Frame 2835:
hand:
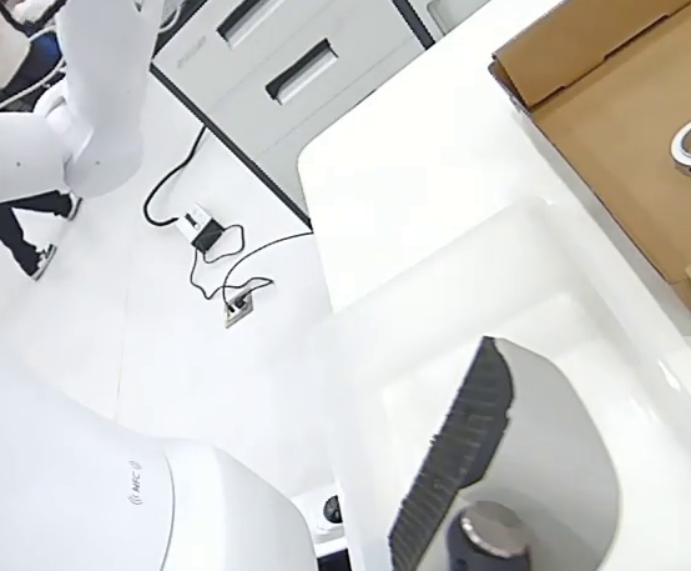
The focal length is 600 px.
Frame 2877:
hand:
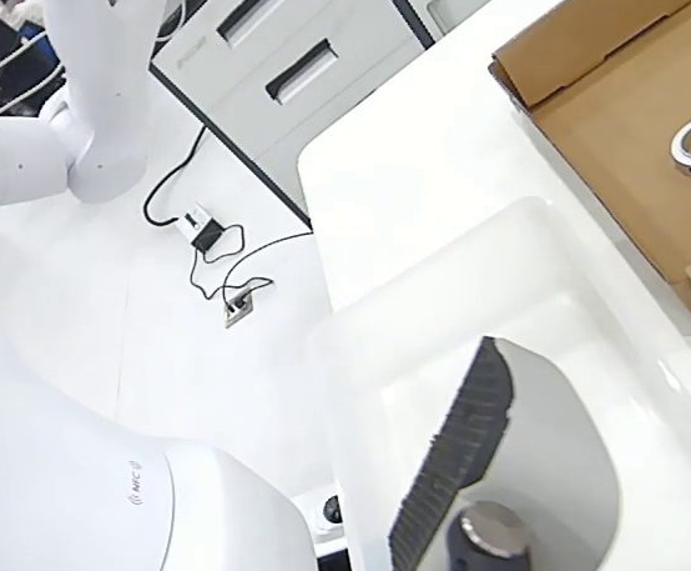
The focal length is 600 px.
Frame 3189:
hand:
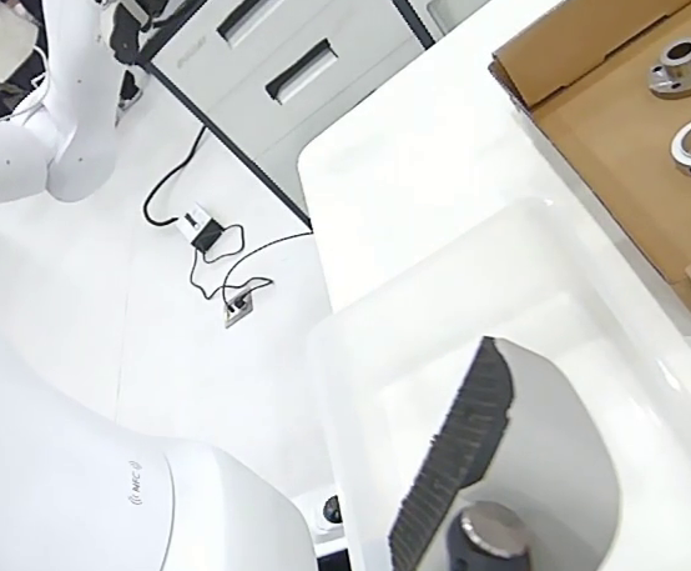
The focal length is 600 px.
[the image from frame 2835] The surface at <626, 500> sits 0.399 m from the camera.
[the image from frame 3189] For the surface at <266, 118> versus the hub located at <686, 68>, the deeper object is the surface at <266, 118>.
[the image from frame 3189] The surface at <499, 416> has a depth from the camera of 0.089 m.
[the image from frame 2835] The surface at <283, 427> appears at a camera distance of 1.470 m.
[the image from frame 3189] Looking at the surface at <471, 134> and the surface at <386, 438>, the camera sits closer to the surface at <386, 438>.
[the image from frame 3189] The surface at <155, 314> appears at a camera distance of 2.206 m.
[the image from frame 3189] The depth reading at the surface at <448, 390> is 0.516 m.
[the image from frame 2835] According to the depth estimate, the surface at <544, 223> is 0.473 m from the camera.
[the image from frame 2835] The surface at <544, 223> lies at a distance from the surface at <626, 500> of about 0.193 m.
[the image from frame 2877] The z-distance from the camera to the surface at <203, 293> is 2.037 m.
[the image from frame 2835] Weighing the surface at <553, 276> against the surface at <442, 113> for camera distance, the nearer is the surface at <553, 276>.
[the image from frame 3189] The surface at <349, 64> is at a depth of 1.033 m.
